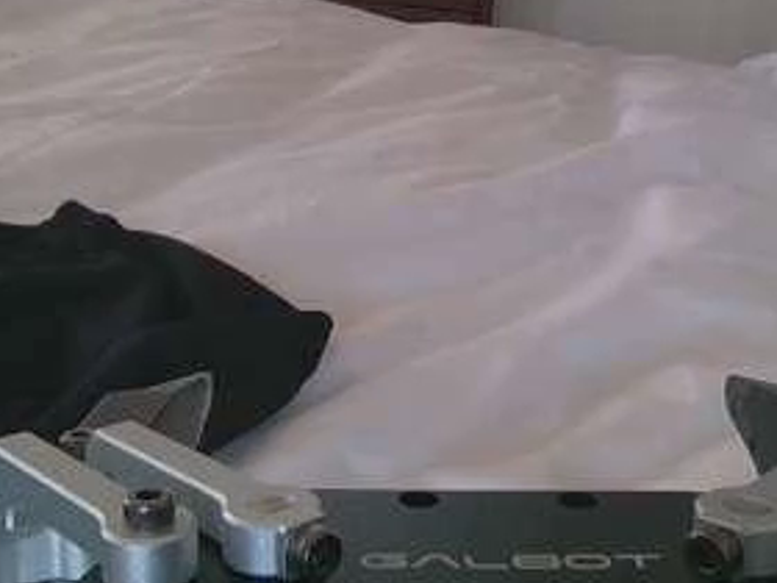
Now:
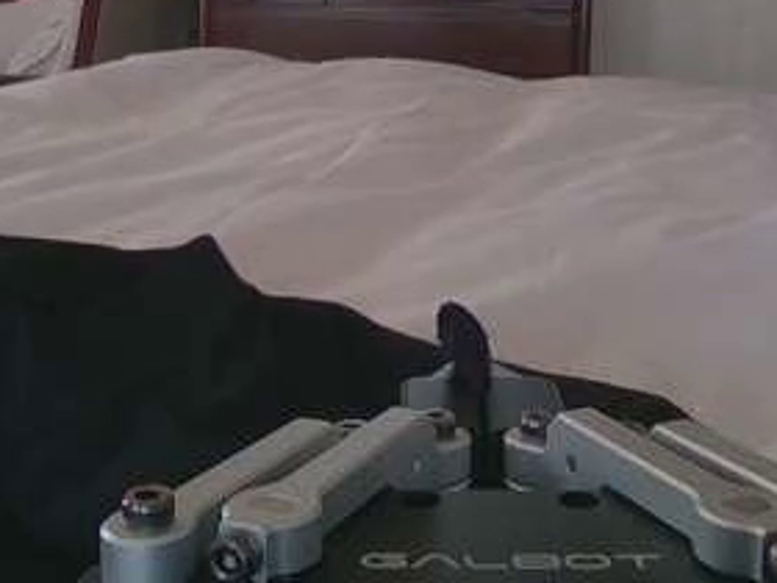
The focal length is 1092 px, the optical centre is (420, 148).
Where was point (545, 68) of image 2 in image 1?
[445, 6]
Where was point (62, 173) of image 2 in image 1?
out of view
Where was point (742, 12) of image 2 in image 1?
out of view
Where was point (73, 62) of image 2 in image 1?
out of view
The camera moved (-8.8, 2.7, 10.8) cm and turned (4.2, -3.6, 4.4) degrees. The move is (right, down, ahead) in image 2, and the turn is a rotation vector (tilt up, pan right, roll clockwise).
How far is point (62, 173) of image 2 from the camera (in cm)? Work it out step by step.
Same point in image 1: out of view, so can't triangulate
Depth by eye ~ 74.2 cm
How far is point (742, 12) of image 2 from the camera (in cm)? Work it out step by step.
Same point in image 1: out of view, so can't triangulate
Depth by eye ~ 342.9 cm
